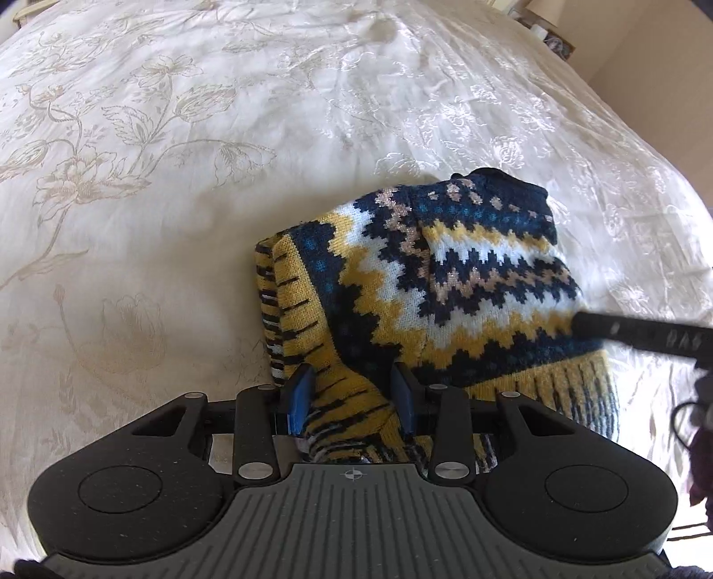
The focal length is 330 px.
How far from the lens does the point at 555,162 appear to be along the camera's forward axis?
1.092 feet

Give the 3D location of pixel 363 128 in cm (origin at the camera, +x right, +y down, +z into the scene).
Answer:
(0.9, -13.7, 24.5)

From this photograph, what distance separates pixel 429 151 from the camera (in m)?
0.26

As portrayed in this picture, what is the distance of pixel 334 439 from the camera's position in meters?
0.13

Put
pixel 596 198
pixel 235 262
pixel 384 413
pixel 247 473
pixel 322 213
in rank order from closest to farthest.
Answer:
pixel 247 473, pixel 384 413, pixel 235 262, pixel 322 213, pixel 596 198

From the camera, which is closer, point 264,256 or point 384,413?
point 384,413

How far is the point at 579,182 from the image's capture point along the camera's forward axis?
13.01 inches

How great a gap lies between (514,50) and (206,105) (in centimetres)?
94.0

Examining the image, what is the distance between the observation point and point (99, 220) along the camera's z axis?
0.15 meters

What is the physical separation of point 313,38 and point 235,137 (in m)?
0.24

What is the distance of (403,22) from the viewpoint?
0.48 metres

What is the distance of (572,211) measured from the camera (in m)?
0.29

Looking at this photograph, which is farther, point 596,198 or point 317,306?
point 596,198

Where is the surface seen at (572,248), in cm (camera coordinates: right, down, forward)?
(20.3, -4.5, 25.5)

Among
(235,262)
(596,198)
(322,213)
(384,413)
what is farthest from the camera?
(596,198)

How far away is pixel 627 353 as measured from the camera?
0.723 feet

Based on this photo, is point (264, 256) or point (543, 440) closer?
point (543, 440)

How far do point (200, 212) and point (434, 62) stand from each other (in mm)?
396

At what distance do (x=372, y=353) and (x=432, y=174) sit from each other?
0.16 metres

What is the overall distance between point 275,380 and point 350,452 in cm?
4.5

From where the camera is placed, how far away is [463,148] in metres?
0.28

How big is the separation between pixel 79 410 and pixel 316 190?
0.18 meters

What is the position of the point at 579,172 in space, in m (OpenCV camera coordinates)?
(0.301, -0.166, 0.343)
